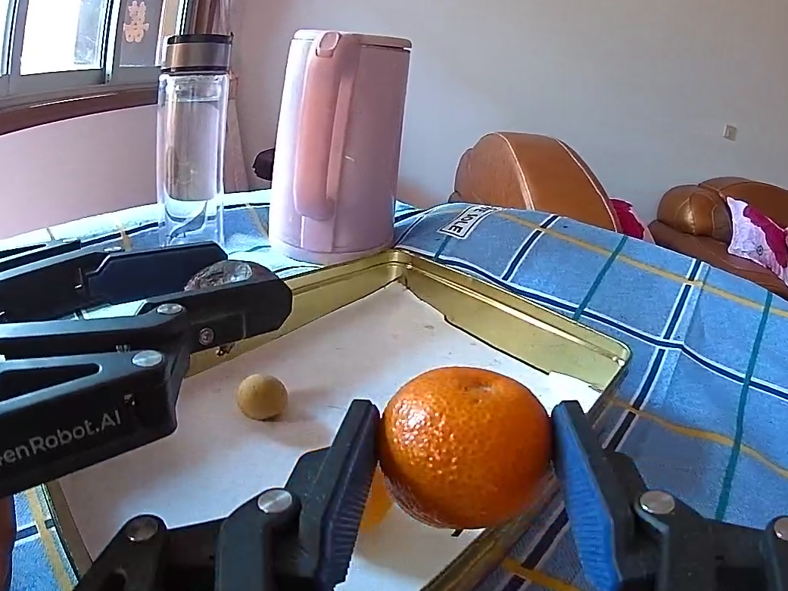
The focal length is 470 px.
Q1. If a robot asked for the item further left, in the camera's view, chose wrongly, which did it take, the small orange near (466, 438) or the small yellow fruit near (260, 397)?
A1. the small orange

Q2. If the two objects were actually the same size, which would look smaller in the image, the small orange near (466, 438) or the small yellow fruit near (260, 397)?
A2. the small yellow fruit

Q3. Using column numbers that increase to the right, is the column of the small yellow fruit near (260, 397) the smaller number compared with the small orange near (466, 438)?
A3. yes

